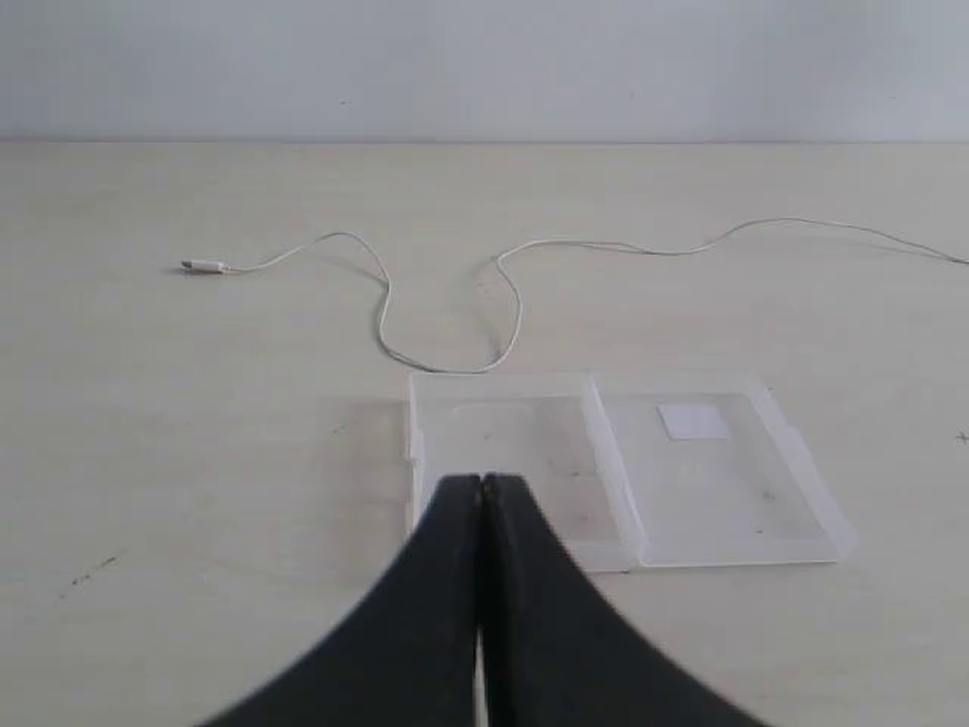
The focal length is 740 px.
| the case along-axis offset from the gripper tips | 218 mm |
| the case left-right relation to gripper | Right |
